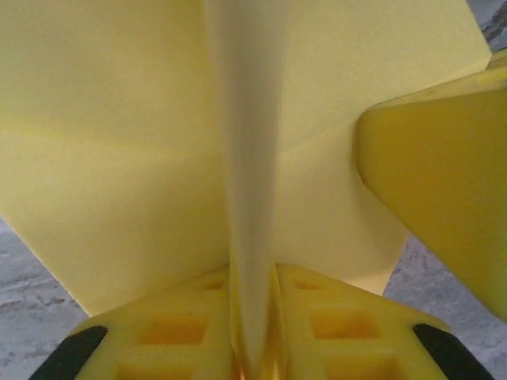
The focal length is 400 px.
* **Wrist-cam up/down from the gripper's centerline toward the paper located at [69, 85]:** up
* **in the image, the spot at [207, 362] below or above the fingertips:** below
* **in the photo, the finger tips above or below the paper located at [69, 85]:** below
